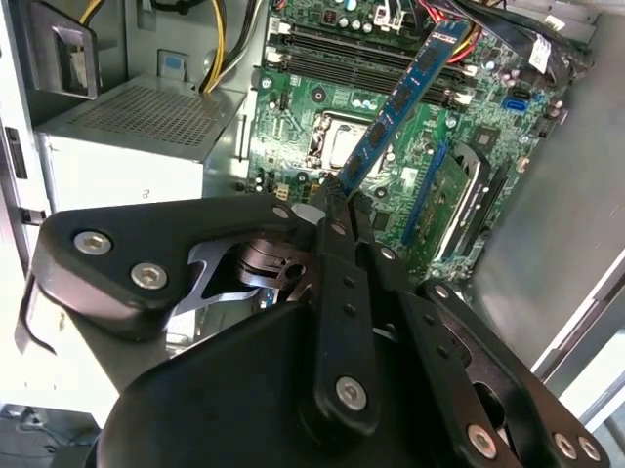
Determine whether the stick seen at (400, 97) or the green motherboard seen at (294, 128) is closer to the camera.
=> the stick
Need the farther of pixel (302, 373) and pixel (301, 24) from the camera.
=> pixel (301, 24)
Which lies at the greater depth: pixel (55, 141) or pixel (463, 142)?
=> pixel (463, 142)
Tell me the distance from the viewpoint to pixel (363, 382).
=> 2.6 in
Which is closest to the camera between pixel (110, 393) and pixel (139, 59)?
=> pixel (110, 393)
